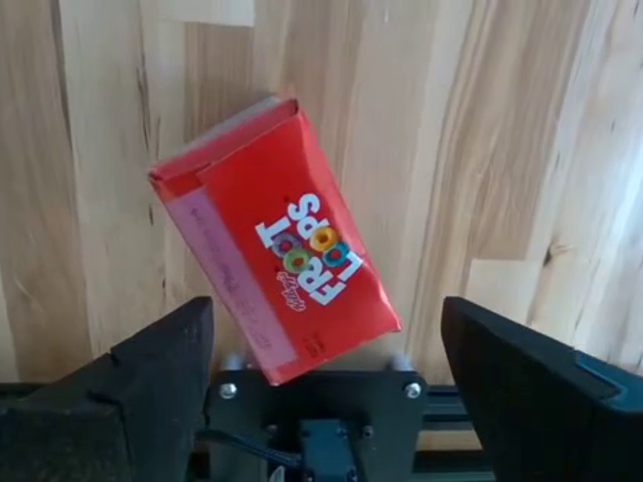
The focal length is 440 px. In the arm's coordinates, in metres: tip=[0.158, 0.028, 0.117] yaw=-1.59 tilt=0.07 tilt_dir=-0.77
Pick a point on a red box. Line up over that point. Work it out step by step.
Red box: pixel (275, 241)
Spot straight below the gripper: (330, 301)
Gap right in the image ≈ -0.014 m
Gap up in the image ≈ 0.018 m
Image right, in the arm's axes = (cos(yaw), sin(yaw)) = (cos(-1.59), sin(-1.59)) = (-0.019, -1.000)
Image up, in the arm's axes = (-sin(yaw), cos(yaw)) = (1.000, -0.019)
Move = gap right × image right + gap up × image up = -0.014 × (-0.019, -1.000) + 0.018 × (1.000, -0.019) = (0.018, 0.014) m
Goal = tip + move = (0.158, 0.028) + (0.018, 0.014) = (0.176, 0.042) m
Distance to move = √(0.018² + 0.014²) = 0.023 m
Lined up already (within 0.02 m)? 0.023 ≥ 0.02, so no
